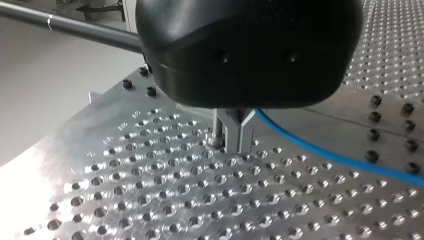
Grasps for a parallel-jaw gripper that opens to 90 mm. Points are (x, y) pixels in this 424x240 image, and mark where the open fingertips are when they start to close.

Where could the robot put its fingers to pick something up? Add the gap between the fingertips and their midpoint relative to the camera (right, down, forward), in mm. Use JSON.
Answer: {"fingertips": [[252, 128], [329, 147]], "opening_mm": 66, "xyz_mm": [64, 7, 262]}

